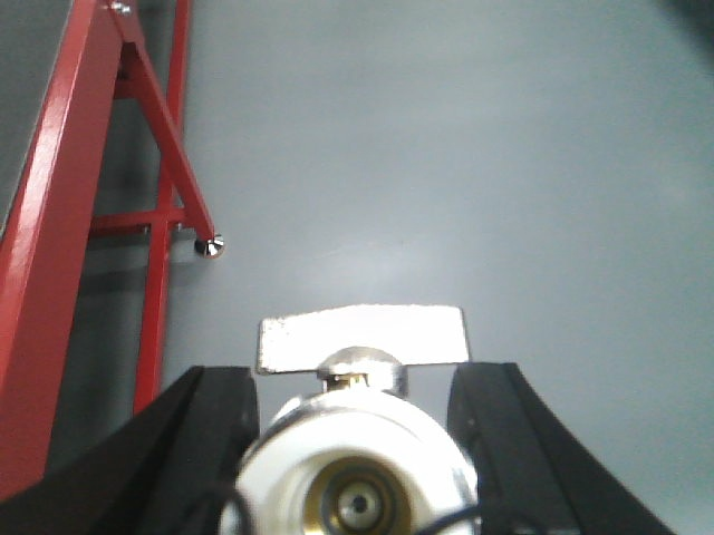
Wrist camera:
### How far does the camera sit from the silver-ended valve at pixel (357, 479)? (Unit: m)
0.11 m from the camera.

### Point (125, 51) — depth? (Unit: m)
Maybe 0.85 m.

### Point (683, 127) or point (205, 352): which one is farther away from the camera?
It's point (683, 127).

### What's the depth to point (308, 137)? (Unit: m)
The depth is 1.59 m.

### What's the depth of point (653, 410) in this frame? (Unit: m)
The camera is 1.21 m from point (653, 410).

